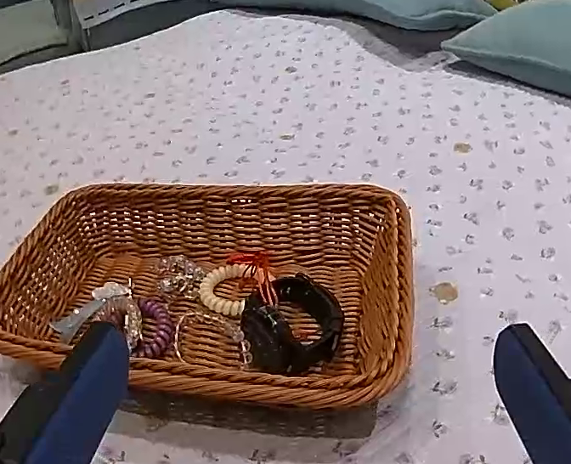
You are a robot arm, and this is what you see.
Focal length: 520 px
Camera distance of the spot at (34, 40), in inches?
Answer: Around 51.5 in.
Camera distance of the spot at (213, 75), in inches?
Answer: Around 32.1 in.
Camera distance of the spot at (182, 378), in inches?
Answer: Around 10.5 in.
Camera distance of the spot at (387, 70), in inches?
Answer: Around 30.1 in.
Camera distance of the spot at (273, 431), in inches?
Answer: Around 11.8 in.
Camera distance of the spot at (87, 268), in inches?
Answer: Around 16.8 in.
